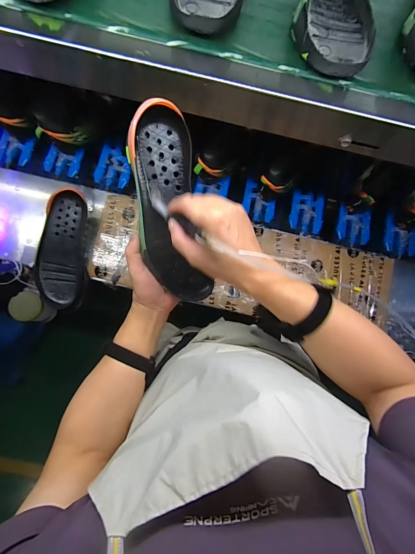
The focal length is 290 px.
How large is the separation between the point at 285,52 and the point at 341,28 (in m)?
0.08

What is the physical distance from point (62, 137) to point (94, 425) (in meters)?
0.71

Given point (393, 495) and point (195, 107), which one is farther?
point (195, 107)

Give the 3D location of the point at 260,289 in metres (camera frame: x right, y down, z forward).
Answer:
(0.062, 0.014, 0.333)

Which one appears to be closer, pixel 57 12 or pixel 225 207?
pixel 225 207

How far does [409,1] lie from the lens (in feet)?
1.49

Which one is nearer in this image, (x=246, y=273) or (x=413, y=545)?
(x=413, y=545)

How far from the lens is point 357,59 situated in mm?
395

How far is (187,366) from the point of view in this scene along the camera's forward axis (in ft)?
1.25

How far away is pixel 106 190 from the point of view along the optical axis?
2.631 feet

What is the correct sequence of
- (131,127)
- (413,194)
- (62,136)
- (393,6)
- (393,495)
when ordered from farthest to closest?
1. (413,194)
2. (62,136)
3. (393,6)
4. (131,127)
5. (393,495)

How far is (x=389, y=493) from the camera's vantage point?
197 millimetres

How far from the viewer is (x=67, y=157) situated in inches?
32.52

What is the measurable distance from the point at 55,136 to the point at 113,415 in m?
0.71

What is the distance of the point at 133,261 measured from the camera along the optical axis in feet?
1.42

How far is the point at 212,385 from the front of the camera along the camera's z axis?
30.5 centimetres

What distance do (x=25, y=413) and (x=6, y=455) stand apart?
0.21 metres

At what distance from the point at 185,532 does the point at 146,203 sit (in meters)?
0.36

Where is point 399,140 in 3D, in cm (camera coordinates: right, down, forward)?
(54.4, -38.4, 81.3)

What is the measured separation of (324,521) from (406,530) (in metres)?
0.05

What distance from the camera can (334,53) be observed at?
0.40m

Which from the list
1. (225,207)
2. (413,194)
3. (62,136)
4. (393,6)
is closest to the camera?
(225,207)

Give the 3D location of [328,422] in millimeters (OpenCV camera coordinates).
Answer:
(98, 119, 234)
